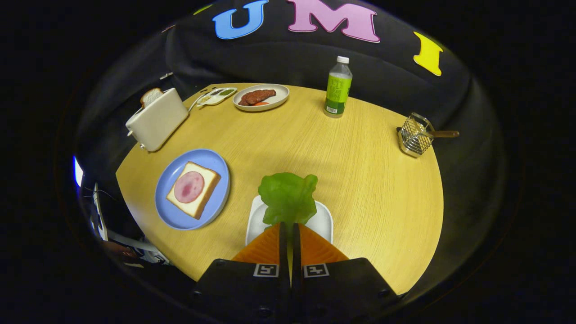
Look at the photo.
Can the camera see the bread right now?

Yes.

depth from camera for the round pale-wood table at column 360, row 180

11.1 inches from the camera.

Along the viewing direction, how far away is the white tray at column 325, row 216?

It's about 9.3 inches away.

